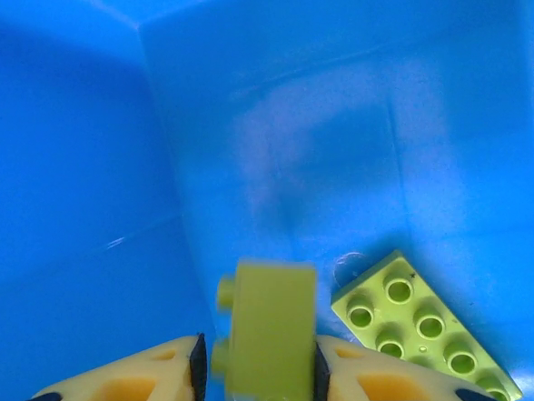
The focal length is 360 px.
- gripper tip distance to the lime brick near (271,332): 14 millimeters
